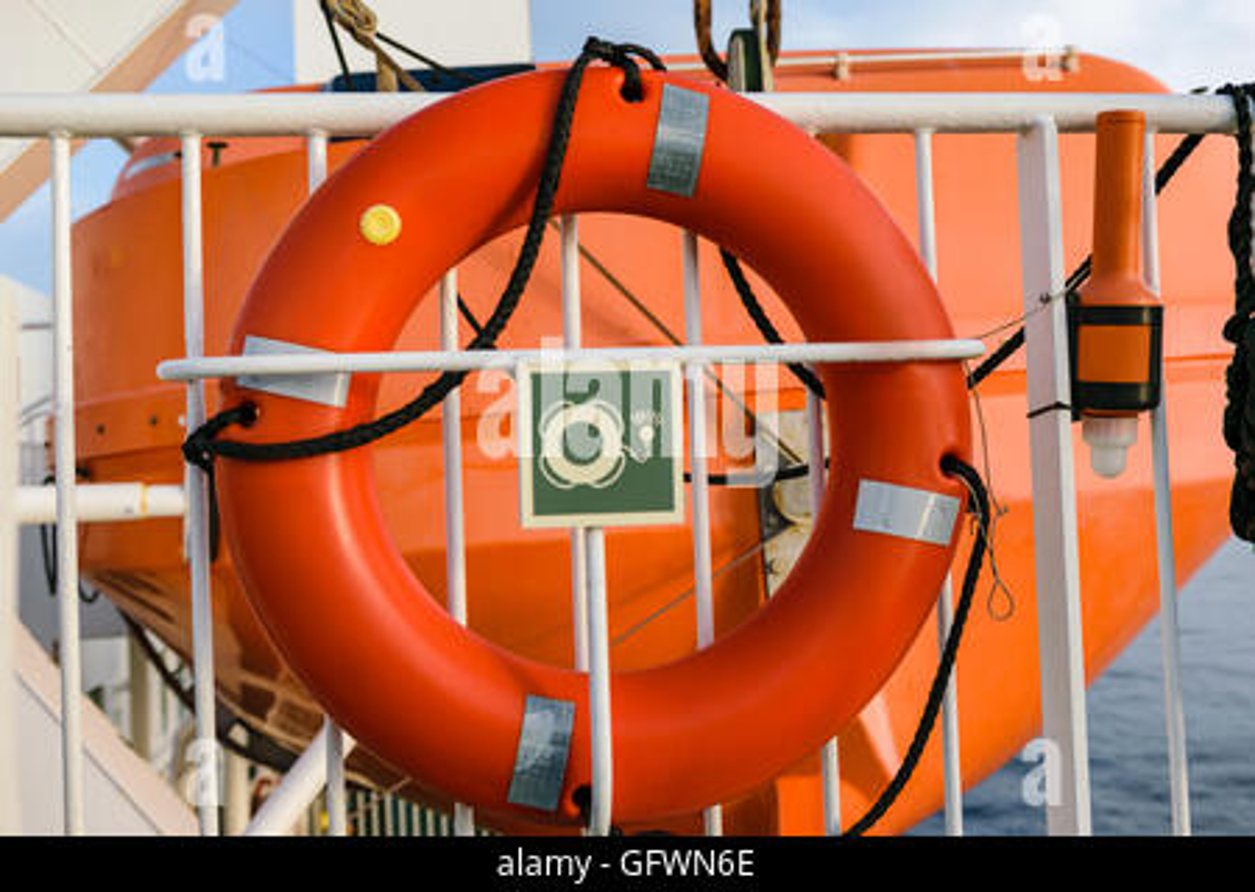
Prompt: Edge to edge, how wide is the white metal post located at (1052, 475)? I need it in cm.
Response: Around 4 centimetres

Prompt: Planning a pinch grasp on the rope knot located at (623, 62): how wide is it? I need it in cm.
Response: Around 5 centimetres

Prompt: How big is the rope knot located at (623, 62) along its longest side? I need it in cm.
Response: Around 7 centimetres

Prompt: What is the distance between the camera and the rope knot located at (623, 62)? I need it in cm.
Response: Around 156 centimetres

